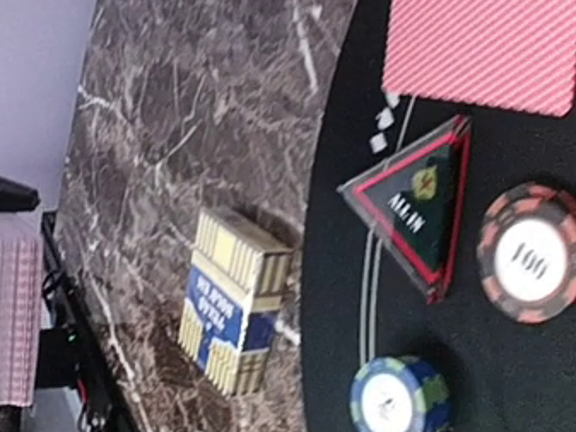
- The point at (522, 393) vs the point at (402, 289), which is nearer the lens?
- The point at (522, 393).
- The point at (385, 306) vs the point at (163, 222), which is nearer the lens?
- The point at (385, 306).
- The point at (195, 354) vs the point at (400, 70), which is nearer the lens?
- The point at (400, 70).
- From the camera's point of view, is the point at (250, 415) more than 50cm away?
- No.
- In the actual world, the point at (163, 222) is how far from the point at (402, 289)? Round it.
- 23cm.
